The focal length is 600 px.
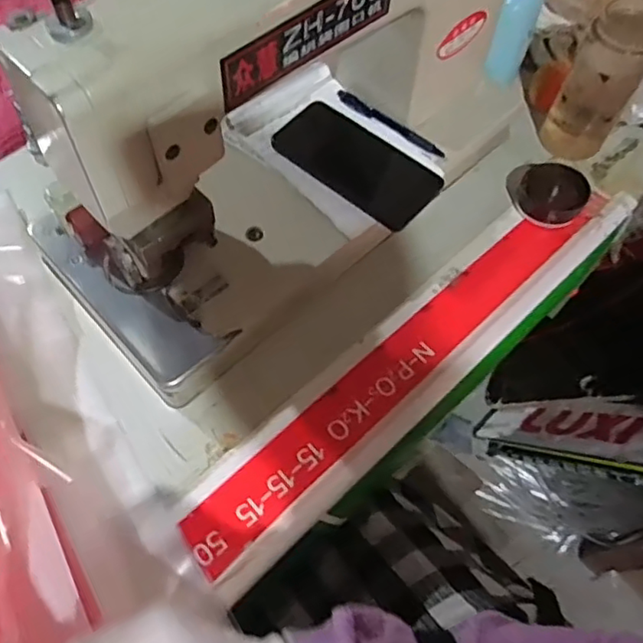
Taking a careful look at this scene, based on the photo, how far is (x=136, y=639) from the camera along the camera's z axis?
311mm

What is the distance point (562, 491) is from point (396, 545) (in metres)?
0.678

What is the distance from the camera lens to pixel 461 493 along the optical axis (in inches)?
45.84

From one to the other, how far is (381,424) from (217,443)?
0.470 ft

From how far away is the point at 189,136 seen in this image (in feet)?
1.257

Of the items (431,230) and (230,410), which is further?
(431,230)

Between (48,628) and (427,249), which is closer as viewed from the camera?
(48,628)

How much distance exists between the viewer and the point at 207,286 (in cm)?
52.3

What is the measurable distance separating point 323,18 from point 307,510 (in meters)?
0.370

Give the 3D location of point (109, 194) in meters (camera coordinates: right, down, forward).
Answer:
(-0.140, -0.083, 0.376)

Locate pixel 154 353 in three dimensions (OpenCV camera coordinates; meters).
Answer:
(-0.143, 0.027, 0.494)

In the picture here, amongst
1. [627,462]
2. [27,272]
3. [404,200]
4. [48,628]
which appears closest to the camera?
[48,628]

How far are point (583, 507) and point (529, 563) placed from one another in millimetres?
135

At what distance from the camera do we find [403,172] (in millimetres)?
606

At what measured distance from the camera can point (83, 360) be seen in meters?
0.541

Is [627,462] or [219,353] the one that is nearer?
[219,353]

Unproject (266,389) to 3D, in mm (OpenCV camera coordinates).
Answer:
(-52, 60, 529)

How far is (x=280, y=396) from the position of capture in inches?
21.10

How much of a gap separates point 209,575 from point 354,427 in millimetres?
168

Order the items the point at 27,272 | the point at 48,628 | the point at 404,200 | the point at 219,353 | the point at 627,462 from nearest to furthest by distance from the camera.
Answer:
the point at 48,628 < the point at 219,353 < the point at 27,272 < the point at 404,200 < the point at 627,462

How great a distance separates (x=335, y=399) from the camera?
532 millimetres

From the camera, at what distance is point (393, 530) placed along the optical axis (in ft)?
1.947

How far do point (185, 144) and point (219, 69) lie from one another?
0.169 feet
